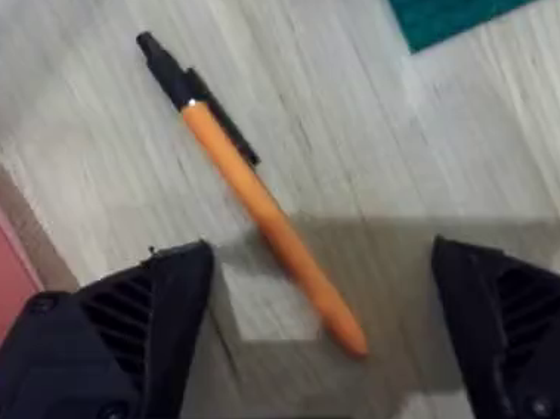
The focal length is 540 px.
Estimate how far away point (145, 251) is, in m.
0.211
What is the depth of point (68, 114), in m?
0.213
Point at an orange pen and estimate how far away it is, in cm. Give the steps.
Location: (254, 196)
Edge pixels: (148, 31), (366, 354)
Span in the image = √((366 − 148)² + (354 − 31)²) = 390 px
Real span ≈ 14.9 cm
Distance from the camera = focal length × real span / span in the image = 540 × 14.9 / 390 = 20.6 cm
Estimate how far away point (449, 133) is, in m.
0.209
